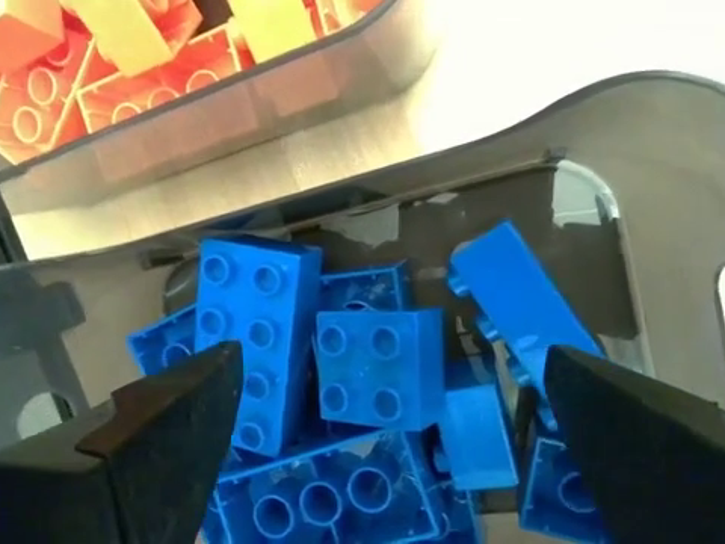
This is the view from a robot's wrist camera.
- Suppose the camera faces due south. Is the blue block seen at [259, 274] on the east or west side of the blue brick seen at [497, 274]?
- East
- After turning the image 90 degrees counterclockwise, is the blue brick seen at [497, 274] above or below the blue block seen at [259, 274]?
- Above
